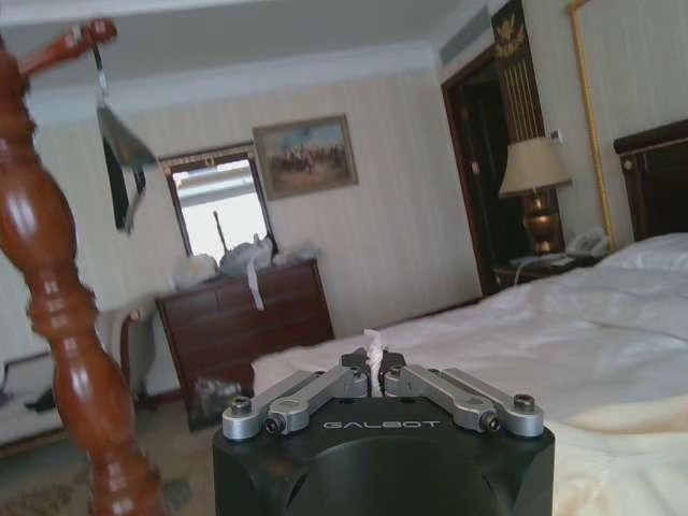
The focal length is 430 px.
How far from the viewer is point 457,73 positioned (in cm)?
357.6

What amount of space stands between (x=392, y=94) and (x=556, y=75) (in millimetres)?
1540

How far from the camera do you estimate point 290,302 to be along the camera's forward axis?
3.17 meters

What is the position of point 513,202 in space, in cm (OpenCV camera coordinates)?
(156.4, -56.9, 394.8)

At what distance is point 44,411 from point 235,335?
122.0cm

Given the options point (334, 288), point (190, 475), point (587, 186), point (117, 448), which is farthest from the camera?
point (334, 288)

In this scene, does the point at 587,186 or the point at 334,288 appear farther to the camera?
the point at 334,288

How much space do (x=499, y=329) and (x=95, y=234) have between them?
122.11 inches

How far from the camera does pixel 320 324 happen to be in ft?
10.62

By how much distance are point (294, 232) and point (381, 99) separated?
4.720ft

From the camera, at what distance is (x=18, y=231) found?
18.60 inches

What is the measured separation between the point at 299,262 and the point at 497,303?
166.5cm

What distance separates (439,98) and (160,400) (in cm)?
359.2

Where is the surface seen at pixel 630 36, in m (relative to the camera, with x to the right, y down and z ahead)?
(1.435, -1.148, 2.118)

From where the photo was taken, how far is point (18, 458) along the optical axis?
2.90 meters

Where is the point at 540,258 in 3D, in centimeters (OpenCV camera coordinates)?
(119.1, -3.0, 258.8)

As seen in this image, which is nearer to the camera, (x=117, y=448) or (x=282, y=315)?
(x=117, y=448)

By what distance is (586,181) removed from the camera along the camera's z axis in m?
2.59

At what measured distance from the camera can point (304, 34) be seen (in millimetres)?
3185

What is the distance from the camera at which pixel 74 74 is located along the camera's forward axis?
9.634 feet

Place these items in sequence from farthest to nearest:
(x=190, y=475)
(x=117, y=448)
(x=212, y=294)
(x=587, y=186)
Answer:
(x=212, y=294)
(x=587, y=186)
(x=190, y=475)
(x=117, y=448)

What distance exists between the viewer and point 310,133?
364.5 centimetres

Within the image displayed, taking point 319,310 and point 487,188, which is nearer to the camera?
point 319,310
